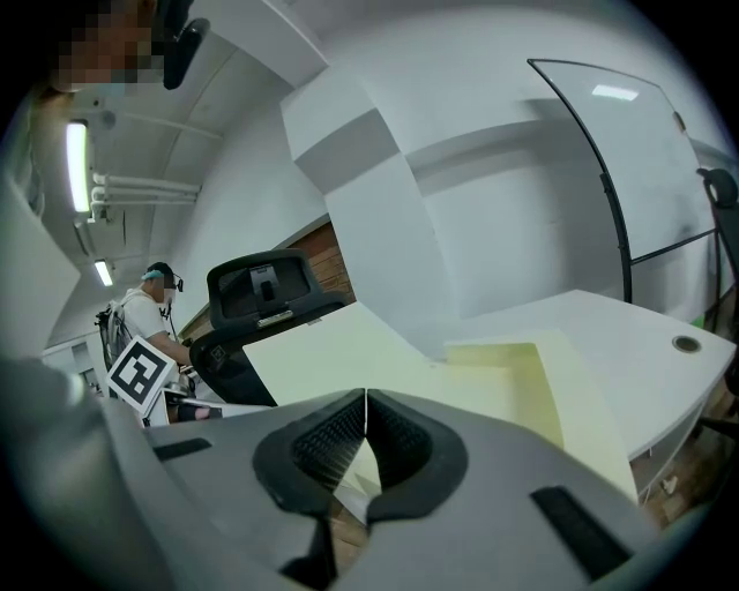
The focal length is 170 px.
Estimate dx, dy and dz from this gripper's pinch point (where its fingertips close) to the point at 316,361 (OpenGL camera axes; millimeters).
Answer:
(-92, -64, -203)

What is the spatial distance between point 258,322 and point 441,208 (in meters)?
0.841

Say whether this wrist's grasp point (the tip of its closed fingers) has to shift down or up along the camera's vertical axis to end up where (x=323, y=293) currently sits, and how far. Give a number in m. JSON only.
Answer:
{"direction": "up", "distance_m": 0.071}

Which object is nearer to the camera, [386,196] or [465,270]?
[386,196]

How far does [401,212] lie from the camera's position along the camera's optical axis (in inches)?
24.92

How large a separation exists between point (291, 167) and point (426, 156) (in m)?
0.757

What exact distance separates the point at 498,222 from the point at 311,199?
0.924 metres

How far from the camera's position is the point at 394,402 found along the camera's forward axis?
0.089 meters

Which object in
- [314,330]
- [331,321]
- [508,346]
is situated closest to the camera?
[508,346]

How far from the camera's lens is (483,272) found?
70.3 cm

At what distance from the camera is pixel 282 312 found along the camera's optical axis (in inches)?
16.54

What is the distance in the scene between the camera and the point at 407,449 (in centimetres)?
6.8

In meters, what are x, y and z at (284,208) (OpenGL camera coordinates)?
(-0.503, 0.541, -0.903)

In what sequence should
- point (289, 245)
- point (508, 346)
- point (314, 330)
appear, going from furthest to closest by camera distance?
1. point (289, 245)
2. point (314, 330)
3. point (508, 346)

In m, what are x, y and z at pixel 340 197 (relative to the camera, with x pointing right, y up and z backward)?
(-0.133, 0.457, -0.711)

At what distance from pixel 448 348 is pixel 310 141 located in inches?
34.76

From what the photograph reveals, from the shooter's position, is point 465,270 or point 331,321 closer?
point 331,321

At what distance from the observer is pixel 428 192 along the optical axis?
2.361ft

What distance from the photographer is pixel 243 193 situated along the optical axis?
40.32 inches

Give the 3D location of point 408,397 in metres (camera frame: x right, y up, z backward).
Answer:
(0.023, -0.059, -0.095)

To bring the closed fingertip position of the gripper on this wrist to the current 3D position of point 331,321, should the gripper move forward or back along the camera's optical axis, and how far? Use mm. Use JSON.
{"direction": "forward", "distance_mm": 296}

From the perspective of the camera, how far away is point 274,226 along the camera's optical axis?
0.958 metres

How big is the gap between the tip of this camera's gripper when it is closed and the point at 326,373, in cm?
22.1

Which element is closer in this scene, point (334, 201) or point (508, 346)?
point (508, 346)

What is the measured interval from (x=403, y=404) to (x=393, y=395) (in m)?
0.013

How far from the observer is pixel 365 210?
2.240 ft

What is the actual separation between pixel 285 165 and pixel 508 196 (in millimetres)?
1212
